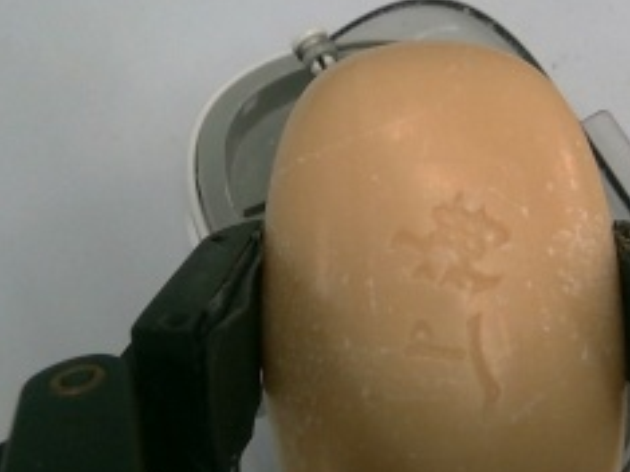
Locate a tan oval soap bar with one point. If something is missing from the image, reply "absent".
(441, 256)
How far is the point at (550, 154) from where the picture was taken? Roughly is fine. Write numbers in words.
eighty-three millimetres
